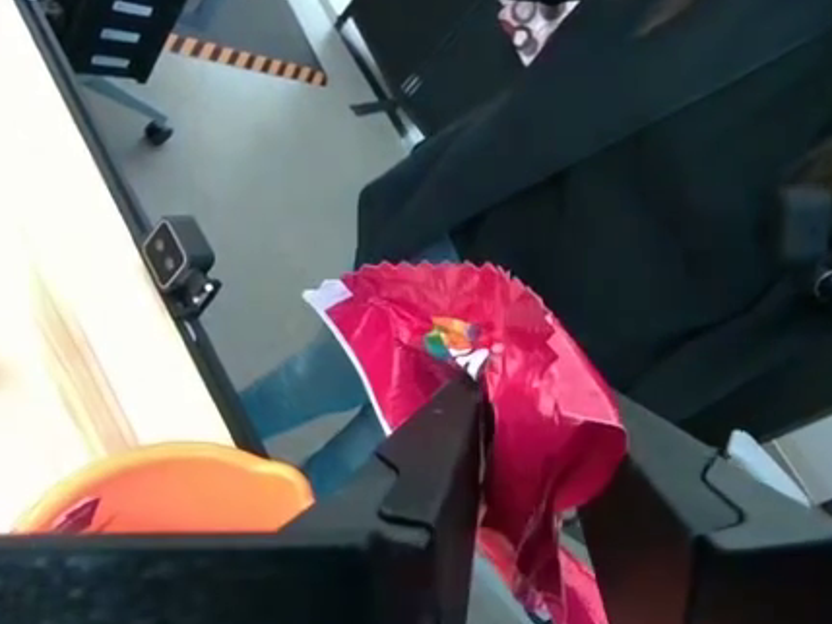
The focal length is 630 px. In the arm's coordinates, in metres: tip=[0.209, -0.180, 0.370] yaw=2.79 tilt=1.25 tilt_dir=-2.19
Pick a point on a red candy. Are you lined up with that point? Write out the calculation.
Red candy: at (553, 411)
Spot straight below the gripper: below the image
Gap right in the image: about -0.010 m
Gap up in the image: about -0.014 m (measured in the arm's xy plane; from this camera angle, the point appears above the landing spot)
Image right, in the arm's axes = (cos(yaw), sin(yaw)) = (cos(2.79), sin(2.79)) = (-0.939, 0.344)
Image up, in the arm's axes = (-sin(yaw), cos(yaw)) = (-0.344, -0.939)
Move = gap right * image right + gap up * image up = -0.010 * (-0.939, 0.344) + (-0.014) * (-0.344, -0.939) = (0.014, 0.010) m
Goal = tip + move = (0.209, -0.180) + (0.014, 0.010) = (0.223, -0.170) m
Length of the move = sqrt(0.014^2 + 0.010^2) = 0.017 m
Lined up (within 0.02 m)? 0.017 < 0.02, so yes
